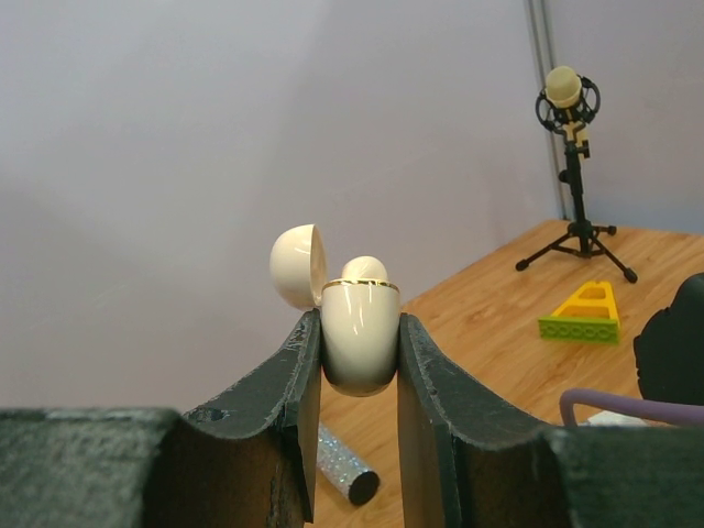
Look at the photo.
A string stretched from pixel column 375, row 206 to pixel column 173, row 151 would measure 32.3 centimeters.
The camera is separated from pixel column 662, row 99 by 75.9 centimeters.
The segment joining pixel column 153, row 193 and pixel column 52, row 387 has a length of 28.0 centimeters.
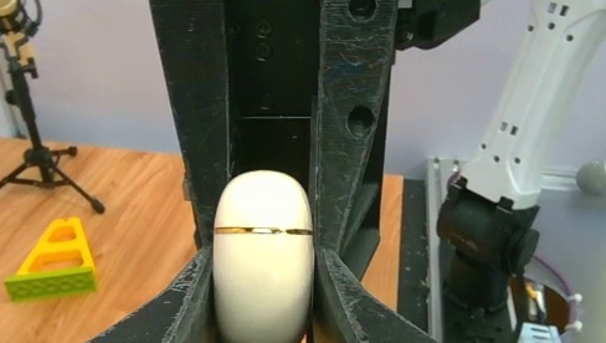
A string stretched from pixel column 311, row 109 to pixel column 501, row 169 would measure 37.1 centimeters.
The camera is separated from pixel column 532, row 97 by 47.8 centimeters.
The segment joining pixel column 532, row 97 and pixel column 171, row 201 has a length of 49.3 centimeters.
